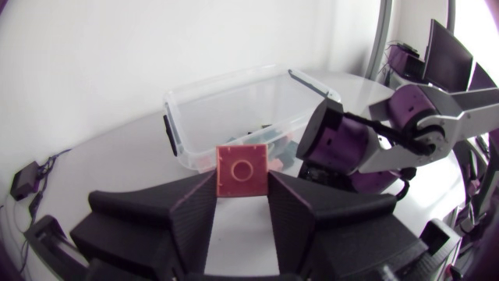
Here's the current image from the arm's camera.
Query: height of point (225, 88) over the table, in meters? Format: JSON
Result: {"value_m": 0.15}
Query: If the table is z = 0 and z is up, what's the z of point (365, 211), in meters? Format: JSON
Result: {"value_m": 0.28}
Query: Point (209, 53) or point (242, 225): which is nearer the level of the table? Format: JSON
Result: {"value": "point (242, 225)"}
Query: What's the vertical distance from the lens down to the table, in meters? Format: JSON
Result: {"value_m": 0.32}
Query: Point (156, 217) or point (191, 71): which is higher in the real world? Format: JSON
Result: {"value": "point (156, 217)"}
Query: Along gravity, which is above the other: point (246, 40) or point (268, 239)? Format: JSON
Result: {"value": "point (246, 40)"}
